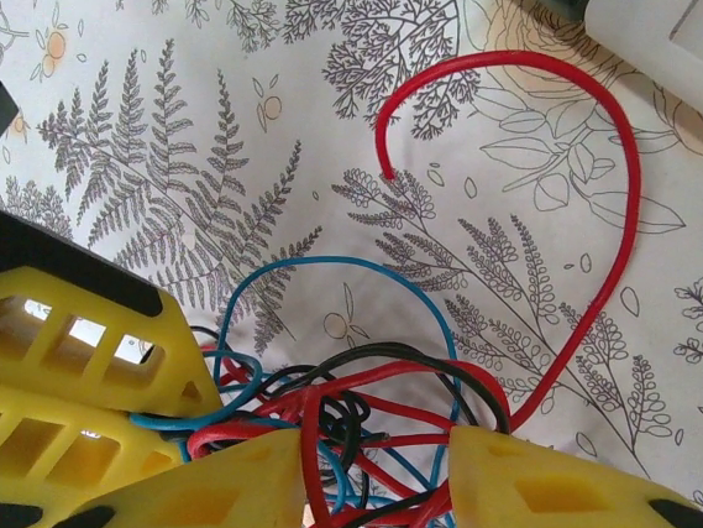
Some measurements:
The spot at pixel x=534, y=140: more than 30cm from the lens or not? Yes or no?

No.

Find the depth of the spot at pixel x=688, y=50. Roughly is fine.

Roughly 7cm.

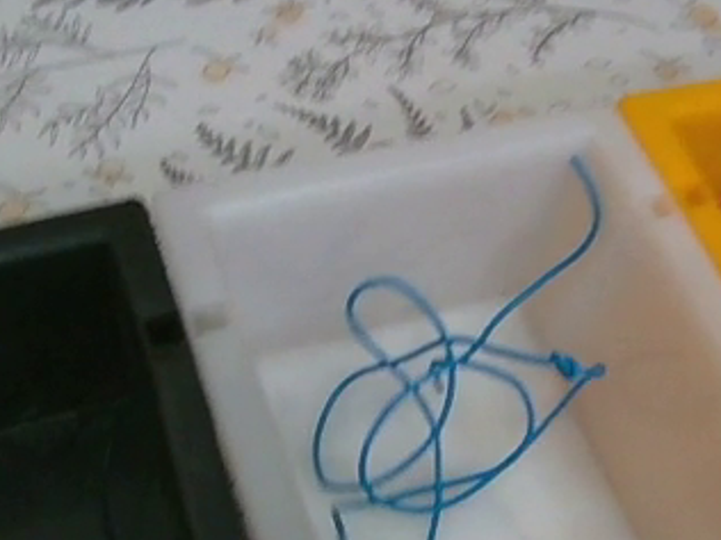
The spot at pixel x=391, y=372: more than 50cm from the lens or not? Yes or no?

No.

Find the depth of the spot at pixel x=562, y=347. Roughly is fine.

Roughly 27cm.

